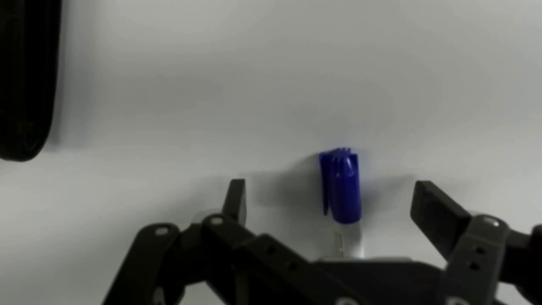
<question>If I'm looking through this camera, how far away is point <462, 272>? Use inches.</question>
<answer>3.2 in from the camera.</answer>
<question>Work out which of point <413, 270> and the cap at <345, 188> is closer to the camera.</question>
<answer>Point <413, 270>.</answer>
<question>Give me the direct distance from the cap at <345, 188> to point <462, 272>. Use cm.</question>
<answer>Approximately 8.4 cm.</answer>
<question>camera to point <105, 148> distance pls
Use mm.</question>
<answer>Depth: 161 mm.</answer>
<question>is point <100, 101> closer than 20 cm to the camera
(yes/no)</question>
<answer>Yes</answer>
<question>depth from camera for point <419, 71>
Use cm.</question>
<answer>I'd estimate 14.7 cm.</answer>
